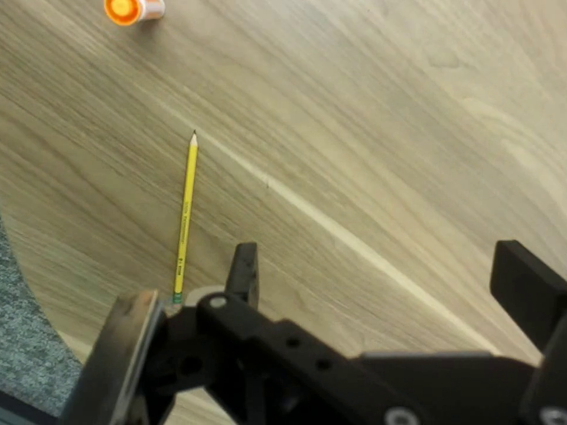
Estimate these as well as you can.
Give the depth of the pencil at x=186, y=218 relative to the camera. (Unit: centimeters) 40.8 cm.
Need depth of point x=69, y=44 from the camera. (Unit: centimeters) 34.5 cm.
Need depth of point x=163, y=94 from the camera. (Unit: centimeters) 36.4 cm.
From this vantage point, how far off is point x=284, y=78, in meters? 0.367 m.
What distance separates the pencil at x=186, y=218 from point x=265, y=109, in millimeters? 125 mm.
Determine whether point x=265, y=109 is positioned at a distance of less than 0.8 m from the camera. Yep.
